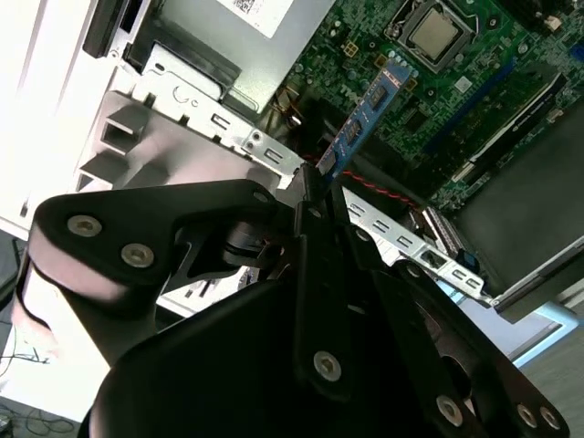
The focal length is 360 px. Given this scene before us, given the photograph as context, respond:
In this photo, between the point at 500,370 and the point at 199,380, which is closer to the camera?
the point at 199,380

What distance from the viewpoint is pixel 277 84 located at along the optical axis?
0.217 m

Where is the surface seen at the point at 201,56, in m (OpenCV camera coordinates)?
(-0.051, -0.091, 0.206)

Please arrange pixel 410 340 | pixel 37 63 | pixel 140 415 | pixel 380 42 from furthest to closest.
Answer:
pixel 37 63
pixel 380 42
pixel 410 340
pixel 140 415

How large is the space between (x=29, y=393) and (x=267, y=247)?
2404mm

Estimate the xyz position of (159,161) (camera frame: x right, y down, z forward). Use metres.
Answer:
(-0.150, -0.062, 0.411)

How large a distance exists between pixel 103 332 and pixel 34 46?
1.341 ft

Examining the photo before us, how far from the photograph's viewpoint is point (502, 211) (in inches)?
14.35

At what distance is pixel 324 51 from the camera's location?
33.5cm

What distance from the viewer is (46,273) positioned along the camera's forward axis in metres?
0.073

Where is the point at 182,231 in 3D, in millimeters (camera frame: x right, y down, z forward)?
(-28, 4, 93)

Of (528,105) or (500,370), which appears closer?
(500,370)

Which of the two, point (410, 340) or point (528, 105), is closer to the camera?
point (410, 340)

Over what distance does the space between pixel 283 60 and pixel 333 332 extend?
17.8 cm

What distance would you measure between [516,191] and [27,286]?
0.404 metres

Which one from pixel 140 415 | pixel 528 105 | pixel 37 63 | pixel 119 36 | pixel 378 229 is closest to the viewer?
pixel 140 415

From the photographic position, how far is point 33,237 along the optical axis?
71 millimetres

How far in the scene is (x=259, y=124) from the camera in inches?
9.18

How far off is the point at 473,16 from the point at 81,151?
428 mm

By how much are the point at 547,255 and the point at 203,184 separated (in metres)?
0.310

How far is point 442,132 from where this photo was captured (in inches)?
14.30

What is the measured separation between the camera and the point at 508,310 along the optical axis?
0.941 feet

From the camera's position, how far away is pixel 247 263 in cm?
11.3
